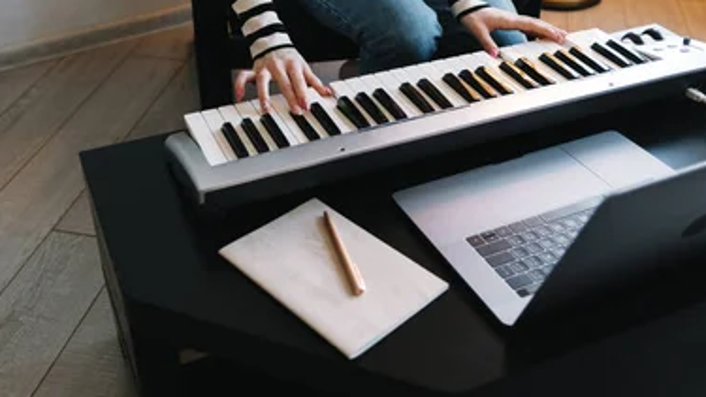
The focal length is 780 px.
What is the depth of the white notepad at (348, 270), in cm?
76.9
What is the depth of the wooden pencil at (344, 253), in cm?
77.4
